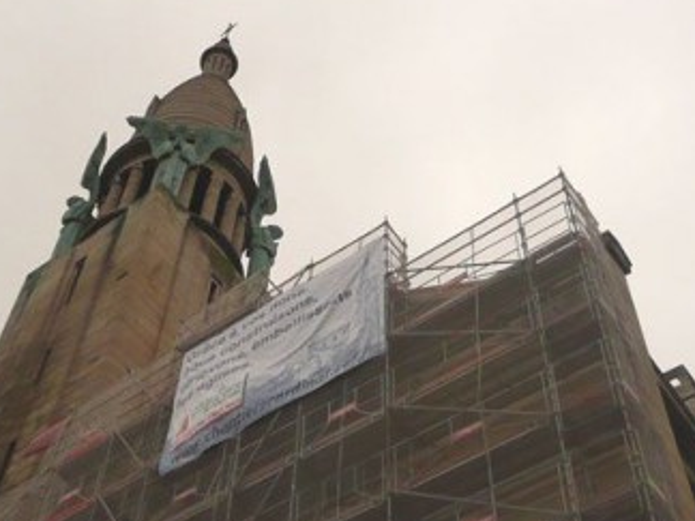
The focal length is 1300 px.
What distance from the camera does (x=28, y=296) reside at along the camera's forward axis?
1598 inches

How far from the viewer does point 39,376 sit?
34.8 metres

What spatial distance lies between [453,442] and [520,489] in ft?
4.88

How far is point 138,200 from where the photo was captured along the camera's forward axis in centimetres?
4353

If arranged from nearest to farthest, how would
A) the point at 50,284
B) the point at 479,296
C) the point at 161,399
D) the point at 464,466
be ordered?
the point at 464,466, the point at 479,296, the point at 161,399, the point at 50,284

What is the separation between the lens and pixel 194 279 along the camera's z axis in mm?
39148

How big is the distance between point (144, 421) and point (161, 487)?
246 cm

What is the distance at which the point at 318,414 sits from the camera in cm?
2122

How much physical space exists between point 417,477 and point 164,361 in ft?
33.3

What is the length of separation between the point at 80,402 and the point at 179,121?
1979 cm

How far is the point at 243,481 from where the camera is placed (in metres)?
20.7

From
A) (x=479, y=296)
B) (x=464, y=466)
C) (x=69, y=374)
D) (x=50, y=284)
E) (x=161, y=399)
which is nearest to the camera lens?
(x=464, y=466)

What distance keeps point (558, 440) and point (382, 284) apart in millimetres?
6321

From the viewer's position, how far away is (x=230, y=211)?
151ft

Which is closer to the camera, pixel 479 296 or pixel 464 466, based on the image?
pixel 464 466

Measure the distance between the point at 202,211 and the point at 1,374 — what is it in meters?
11.2

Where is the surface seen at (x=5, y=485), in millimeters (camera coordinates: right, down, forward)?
(-8225, 5415, 30769)

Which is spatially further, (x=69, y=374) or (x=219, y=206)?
(x=219, y=206)

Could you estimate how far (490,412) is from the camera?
17814mm

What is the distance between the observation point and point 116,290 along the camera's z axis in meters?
36.3

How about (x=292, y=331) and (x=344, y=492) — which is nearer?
(x=344, y=492)

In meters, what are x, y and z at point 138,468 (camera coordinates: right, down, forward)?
(-3.84, 3.83, 23.63)

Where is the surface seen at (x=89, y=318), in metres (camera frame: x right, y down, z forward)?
(-7.18, 1.61, 35.76)
